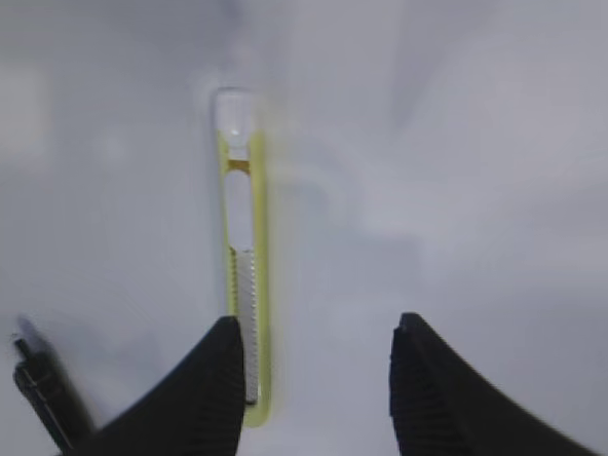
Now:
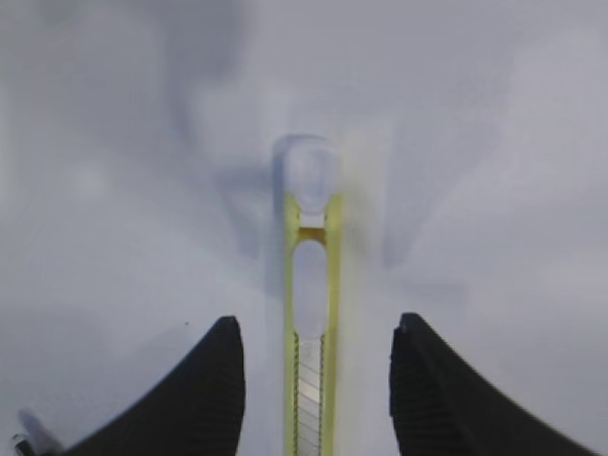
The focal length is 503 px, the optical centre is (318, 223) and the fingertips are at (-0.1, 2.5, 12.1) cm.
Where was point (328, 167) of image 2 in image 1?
[247, 112]
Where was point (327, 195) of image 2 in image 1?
[248, 134]
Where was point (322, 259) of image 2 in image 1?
[247, 185]
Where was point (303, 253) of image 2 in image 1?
[232, 180]
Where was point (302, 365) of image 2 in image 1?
[239, 274]
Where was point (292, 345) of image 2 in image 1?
[228, 258]
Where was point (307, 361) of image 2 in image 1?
[243, 271]
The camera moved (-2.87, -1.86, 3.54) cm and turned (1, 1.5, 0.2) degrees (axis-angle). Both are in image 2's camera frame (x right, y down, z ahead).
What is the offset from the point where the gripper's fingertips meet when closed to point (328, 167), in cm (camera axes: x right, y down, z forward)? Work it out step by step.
Match in image 1: (247, 112)
Lens distortion: small
Without the rotation = (247, 112) rotated by (-1, -1.5, -0.2) degrees = (233, 121)
Disparity in x = 233 - 328 = -95 px
Pixels from centre = 233 - 318 = -85 px
Depth = (focal length * move right - pixels from centre * move ahead) / disparity = (503 * (-2.87) - (-85) * 3.54) / (-95) = (-1443.61 - (-300.9)) / (-95) = -1142.71 / (-95) = 12.0 cm
Right of the camera = (x - centre x) * depth / focal length = (328 - 318) * 12.0 / 503 = 0.2 cm
Down from the camera = (y - centre y) * depth / focal length = (167 - 223) * 12.0 / 503 = -1.3 cm
Offset = (right, down, depth) - fingertips = (0.2, -1.3, 12.0) - (-0.1, 2.5, 12.1) = (0.3, -3.8, -0.1) cm
Between the fingers? no
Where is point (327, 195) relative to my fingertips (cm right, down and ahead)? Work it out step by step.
Match in image 1: (248, 134)
Lens distortion: small
Without the rotation = (248, 134) rotated by (-1, -1.5, -0.2) degrees = (234, 143)
Disparity in x = 234 - 327 = -93 px
Pixels from centre = 234 - 318 = -84 px
Depth = (focal length * move right - pixels from centre * move ahead) / disparity = (503 * (-2.87) - (-84) * 3.54) / (-93) = (-1443.61 - (-297.36)) / (-93) = -1146.25 / (-93) = 12.3 cm
Right of the camera = (x - centre x) * depth / focal length = (327 - 318) * 12.3 / 503 = 0.2 cm
Down from the camera = (y - centre y) * depth / focal length = (195 - 223) * 12.3 / 503 = -0.7 cm
Offset = (right, down, depth) - fingertips = (0.2, -0.7, 12.3) - (-0.1, 2.5, 12.1) = (0.3, -3.2, 0.2) cm
Between the fingers? no
